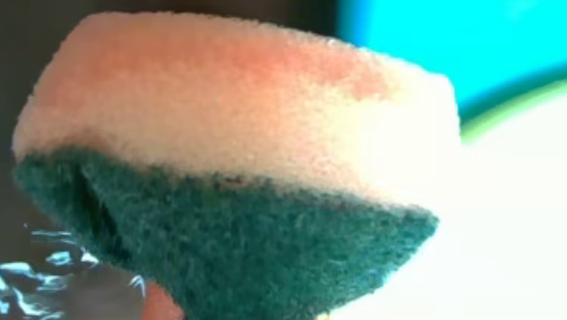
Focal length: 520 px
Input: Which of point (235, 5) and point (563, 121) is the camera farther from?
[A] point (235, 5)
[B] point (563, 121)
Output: B
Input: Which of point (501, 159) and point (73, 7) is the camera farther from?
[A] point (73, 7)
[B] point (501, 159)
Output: B
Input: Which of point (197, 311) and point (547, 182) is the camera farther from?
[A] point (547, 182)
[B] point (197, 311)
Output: A
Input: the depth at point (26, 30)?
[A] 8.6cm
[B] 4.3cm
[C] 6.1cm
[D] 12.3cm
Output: D
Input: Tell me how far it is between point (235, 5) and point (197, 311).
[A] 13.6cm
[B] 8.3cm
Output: B
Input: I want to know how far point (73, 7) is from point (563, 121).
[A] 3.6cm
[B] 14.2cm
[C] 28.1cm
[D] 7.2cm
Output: B
